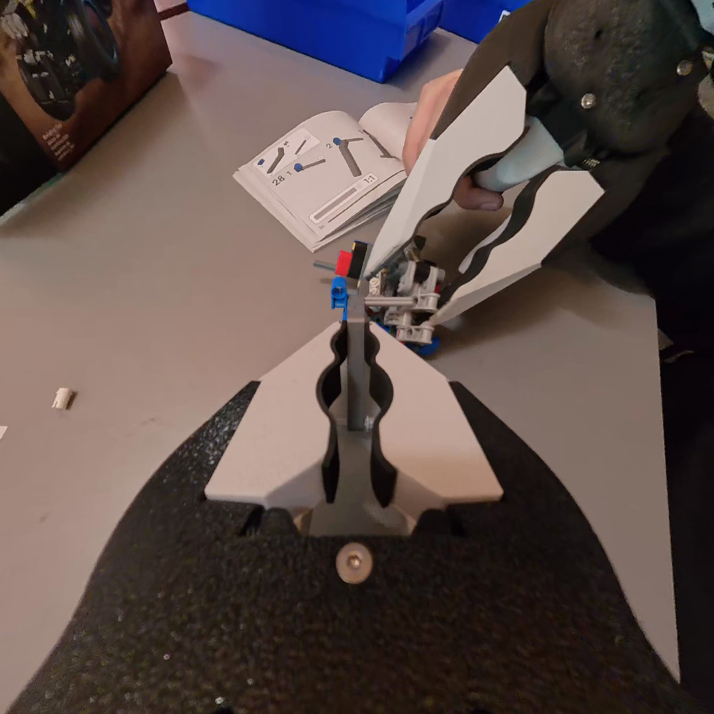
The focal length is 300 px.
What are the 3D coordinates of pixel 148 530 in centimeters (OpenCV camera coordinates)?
(-4.0, 3.4, 5.8)

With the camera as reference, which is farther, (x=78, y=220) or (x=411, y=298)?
(x=78, y=220)

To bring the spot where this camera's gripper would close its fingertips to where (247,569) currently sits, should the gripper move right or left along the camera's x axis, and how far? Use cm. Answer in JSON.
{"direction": "left", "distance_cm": 1.8}

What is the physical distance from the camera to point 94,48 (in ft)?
0.723

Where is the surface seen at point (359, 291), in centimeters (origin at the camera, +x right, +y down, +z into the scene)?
(0.2, -3.9, 18.0)

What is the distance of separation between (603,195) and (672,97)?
0.042 meters

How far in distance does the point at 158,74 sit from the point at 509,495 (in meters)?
0.436

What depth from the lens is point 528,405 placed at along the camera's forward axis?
7.26 inches

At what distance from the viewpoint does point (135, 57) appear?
0.844 ft

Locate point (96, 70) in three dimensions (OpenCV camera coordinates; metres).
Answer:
(-0.196, -0.216, 0.226)

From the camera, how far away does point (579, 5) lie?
0.118 metres

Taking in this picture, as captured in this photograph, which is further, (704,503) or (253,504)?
(704,503)

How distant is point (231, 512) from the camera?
6.1cm

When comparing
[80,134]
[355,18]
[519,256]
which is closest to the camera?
[519,256]

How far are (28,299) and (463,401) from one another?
241mm

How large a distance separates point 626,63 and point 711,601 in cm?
24.9

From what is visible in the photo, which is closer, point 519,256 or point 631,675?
point 631,675

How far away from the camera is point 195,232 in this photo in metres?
0.212

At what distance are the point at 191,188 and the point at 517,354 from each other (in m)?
0.270

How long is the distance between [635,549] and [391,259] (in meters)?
0.193

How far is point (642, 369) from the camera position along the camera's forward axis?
209 mm

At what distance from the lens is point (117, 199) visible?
21.7 centimetres

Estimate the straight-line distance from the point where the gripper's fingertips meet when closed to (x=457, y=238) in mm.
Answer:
150

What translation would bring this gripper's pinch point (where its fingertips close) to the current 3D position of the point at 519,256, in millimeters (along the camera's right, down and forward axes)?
(76, -33, -12)

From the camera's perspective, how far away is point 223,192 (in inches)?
9.23

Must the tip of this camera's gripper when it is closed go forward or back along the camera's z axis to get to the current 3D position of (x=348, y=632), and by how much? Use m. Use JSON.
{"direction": "back", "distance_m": 0.110}

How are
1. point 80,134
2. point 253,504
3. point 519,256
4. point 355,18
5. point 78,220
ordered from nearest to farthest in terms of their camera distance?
1. point 253,504
2. point 519,256
3. point 78,220
4. point 80,134
5. point 355,18
